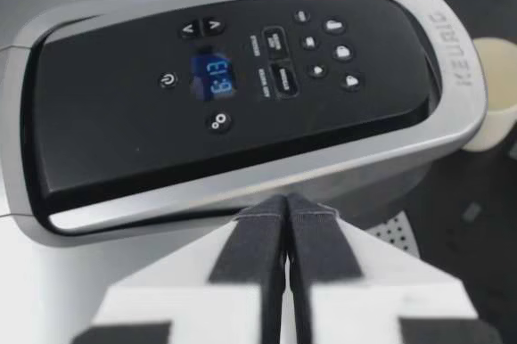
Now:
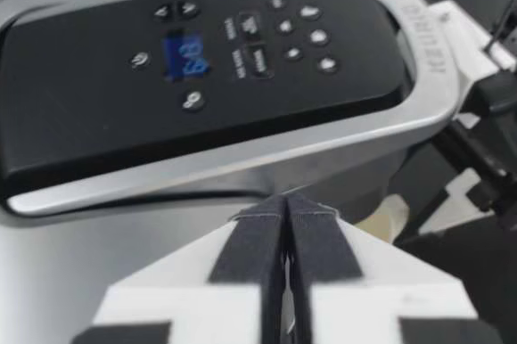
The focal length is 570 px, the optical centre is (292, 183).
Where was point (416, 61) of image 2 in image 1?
[442, 74]
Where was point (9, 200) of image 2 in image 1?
[50, 218]
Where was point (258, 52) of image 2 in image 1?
[284, 69]
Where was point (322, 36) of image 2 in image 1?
[346, 52]
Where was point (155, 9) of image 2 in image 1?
[182, 25]
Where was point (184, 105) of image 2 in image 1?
[212, 126]
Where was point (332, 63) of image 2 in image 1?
[356, 80]
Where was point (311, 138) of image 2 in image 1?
[335, 157]
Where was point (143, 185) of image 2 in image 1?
[174, 206]
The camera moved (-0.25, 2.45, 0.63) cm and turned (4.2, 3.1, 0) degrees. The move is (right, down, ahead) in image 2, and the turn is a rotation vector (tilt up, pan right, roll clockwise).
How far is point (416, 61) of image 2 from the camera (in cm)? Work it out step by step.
Match in image 1: (442, 74)
Lens distortion: small
Corrected for the turn = (442, 74) rotated by (-4.2, -3.1, 0) degrees = (408, 118)
Shift in y = 118 - 61 = 57 px
Pixels from centre = 118 - 183 = -65 px
Depth = (focal length · move down - pixels from centre · move ahead) / shift = (570 · 2.45 - (-65) · 0.63) / 57 = (1396.5 - (-40.95)) / 57 = 1437.45 / 57 = 25.2 cm
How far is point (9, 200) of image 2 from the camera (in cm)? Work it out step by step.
Match in image 1: (50, 218)
Lens distortion: small
Corrected for the turn = (50, 218) rotated by (-4.2, -3.1, 0) degrees = (11, 262)
Shift in y = 262 - 200 = 62 px
Pixels from centre = 262 - 183 = 79 px
Depth = (focal length · move down - pixels from centre · move ahead) / shift = (570 · 2.45 - 79 · 0.63) / 62 = (1396.5 - 49.77) / 62 = 1346.73 / 62 = 21.7 cm
